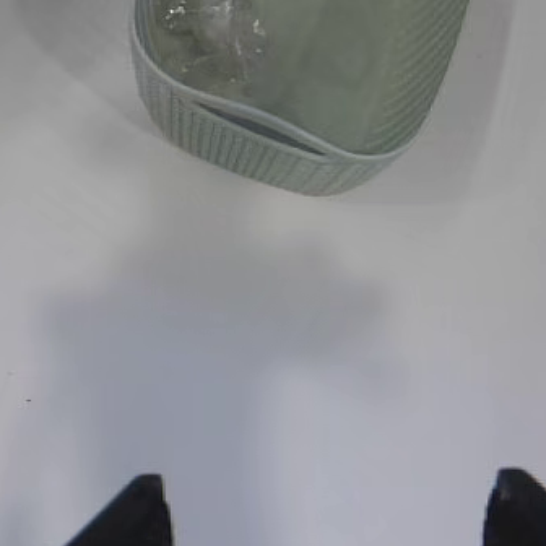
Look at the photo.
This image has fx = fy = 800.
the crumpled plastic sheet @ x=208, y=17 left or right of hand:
left
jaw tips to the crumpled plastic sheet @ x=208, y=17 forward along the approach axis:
0.357 m
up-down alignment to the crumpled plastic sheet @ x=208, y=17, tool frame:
0.047 m up
